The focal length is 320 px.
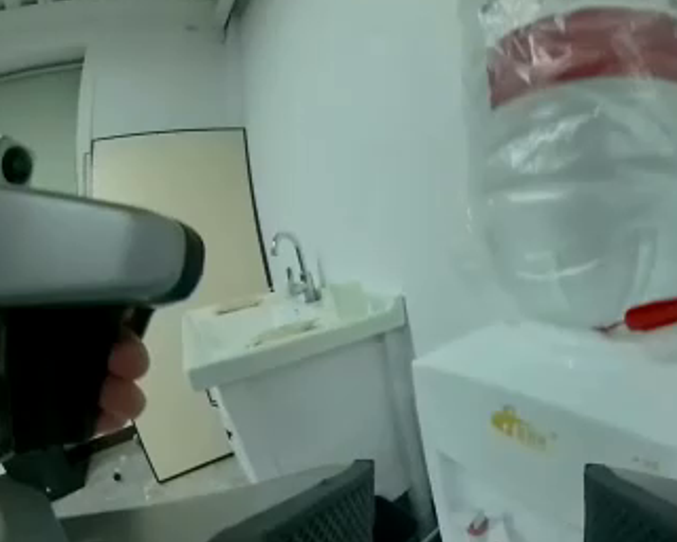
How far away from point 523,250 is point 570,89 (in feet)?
0.412

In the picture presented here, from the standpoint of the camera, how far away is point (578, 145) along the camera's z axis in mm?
161

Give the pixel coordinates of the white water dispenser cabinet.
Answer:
[587,403]

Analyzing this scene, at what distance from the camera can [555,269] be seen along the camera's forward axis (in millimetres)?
201

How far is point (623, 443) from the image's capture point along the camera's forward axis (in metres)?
0.118

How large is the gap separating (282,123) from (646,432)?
1.554 meters

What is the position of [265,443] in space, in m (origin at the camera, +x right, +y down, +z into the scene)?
(-0.184, 0.373, 0.695)

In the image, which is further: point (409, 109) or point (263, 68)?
point (263, 68)

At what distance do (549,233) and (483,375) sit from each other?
0.128 meters

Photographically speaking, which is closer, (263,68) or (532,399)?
(532,399)

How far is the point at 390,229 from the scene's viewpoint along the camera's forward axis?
80.8cm

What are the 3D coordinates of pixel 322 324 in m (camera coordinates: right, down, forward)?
(-0.040, 0.127, 0.787)

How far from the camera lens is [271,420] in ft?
2.304

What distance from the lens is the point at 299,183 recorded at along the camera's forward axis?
4.302 feet

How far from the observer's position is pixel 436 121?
2.000 ft

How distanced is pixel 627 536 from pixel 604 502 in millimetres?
12

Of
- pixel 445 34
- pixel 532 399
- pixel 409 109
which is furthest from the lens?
pixel 409 109

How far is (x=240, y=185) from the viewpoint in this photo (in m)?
1.942
